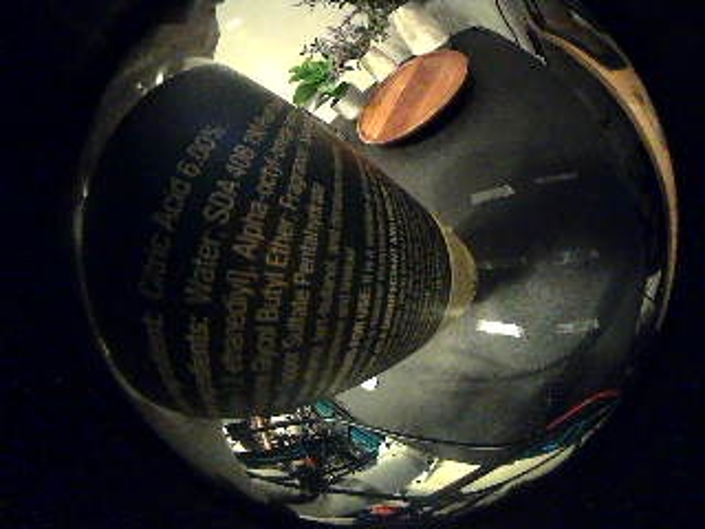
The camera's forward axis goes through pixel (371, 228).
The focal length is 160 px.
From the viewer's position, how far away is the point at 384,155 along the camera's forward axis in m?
0.315

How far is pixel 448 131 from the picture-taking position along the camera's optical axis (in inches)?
8.73

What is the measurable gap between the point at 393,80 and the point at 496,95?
252mm

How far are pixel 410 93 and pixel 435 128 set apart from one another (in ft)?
0.300

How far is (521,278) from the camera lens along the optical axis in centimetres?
11.7

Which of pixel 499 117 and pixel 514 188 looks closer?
pixel 514 188

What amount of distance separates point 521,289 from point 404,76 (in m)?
0.439

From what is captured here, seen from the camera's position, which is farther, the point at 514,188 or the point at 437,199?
the point at 437,199

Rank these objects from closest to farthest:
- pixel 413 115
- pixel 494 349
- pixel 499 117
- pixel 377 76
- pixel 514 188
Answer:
1. pixel 494 349
2. pixel 514 188
3. pixel 499 117
4. pixel 413 115
5. pixel 377 76

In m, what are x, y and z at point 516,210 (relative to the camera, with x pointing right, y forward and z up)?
(0.144, 0.136, 0.013)

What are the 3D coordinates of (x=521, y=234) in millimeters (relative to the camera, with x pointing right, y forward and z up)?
(142, 128, -11)

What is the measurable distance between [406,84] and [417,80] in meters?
0.028

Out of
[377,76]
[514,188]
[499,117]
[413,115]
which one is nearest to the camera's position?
[514,188]

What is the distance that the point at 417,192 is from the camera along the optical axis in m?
0.234

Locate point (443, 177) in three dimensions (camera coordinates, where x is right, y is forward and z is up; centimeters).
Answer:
(9.1, 20.9, 6.2)

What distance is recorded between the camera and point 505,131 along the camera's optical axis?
157mm

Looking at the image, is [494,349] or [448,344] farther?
[448,344]

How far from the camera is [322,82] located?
1.042 feet

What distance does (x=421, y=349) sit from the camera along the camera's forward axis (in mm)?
160

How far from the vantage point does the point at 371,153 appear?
34.8 centimetres

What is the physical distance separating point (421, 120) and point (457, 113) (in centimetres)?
6.9

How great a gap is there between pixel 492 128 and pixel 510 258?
0.168 metres

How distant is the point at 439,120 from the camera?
23.8 cm
